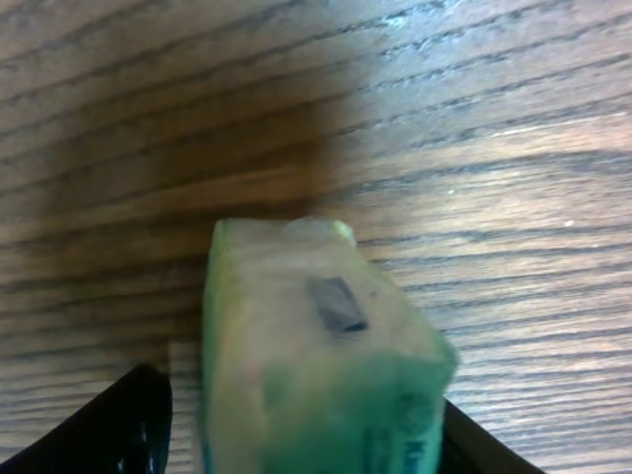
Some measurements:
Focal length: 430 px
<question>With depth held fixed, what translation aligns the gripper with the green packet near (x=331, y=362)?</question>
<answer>right 0.4 in, up 1.1 in</answer>
